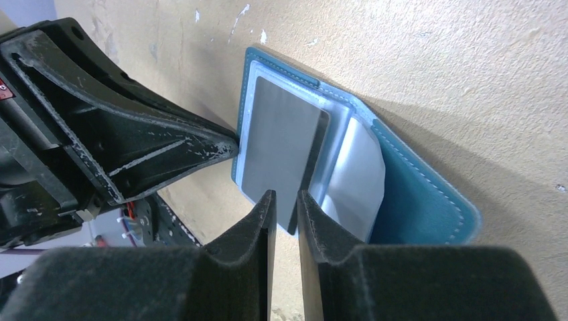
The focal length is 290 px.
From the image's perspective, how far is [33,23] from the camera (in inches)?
18.96

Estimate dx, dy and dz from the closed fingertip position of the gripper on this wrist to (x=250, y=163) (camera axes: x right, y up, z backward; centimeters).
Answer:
(-2.5, 1.7, -4.9)

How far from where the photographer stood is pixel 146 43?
0.27 m

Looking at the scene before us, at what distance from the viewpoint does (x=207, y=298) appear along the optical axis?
0.04 metres

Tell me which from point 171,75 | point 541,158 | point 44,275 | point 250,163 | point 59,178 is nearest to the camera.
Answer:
point 44,275

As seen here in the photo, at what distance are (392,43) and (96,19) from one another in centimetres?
37.9

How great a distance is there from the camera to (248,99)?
0.598 ft

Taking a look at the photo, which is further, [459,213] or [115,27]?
[115,27]

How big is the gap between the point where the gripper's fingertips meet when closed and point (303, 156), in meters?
0.03

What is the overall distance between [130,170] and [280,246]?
0.378 feet

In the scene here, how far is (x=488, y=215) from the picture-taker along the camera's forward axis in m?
0.11

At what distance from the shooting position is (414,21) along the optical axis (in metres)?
0.11

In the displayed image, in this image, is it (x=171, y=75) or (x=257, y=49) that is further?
(x=171, y=75)

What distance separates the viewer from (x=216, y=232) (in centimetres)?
28.7

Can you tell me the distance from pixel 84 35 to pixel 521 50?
215mm

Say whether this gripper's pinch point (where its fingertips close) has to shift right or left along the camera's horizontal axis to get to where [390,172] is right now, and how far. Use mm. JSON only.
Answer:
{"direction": "right", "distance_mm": 48}

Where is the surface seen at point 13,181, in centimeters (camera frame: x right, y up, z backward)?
(-16.0, -0.9, -16.6)

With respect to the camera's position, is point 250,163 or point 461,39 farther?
point 250,163

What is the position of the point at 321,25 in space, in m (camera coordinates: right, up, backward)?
(0.015, 0.068, -0.141)

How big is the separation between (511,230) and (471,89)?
0.184ft

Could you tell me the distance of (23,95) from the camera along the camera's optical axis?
0.440 ft

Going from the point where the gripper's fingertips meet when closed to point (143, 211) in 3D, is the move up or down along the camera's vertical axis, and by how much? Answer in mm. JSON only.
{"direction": "down", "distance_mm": 47}

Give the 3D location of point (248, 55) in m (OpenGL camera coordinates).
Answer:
(-0.025, 0.068, -0.179)

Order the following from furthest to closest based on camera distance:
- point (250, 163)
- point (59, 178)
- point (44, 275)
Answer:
point (250, 163) → point (59, 178) → point (44, 275)

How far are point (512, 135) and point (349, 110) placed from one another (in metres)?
0.06

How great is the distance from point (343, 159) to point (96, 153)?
13.8cm

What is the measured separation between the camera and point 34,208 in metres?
0.33
